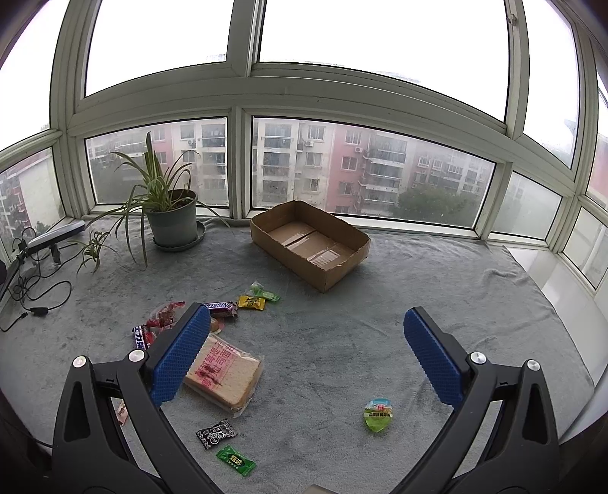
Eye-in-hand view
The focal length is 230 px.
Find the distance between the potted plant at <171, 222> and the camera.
488 mm.
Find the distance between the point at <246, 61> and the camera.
436 mm.
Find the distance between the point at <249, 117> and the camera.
547 mm.
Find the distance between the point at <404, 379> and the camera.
302 mm.
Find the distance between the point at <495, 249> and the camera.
681 mm.
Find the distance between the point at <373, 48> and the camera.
460 mm.
